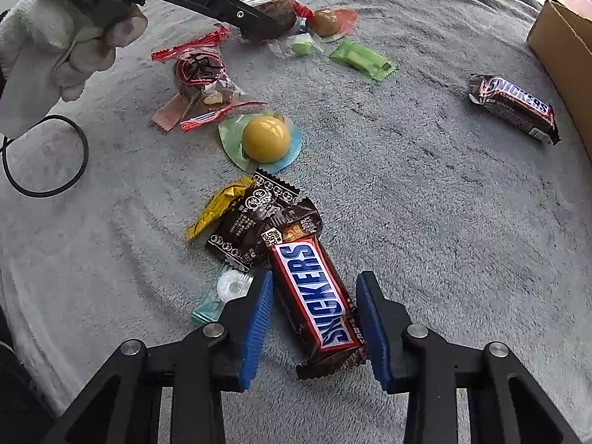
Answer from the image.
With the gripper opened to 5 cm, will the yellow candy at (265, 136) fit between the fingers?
Yep.
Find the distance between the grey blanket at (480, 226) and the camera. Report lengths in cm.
13.4
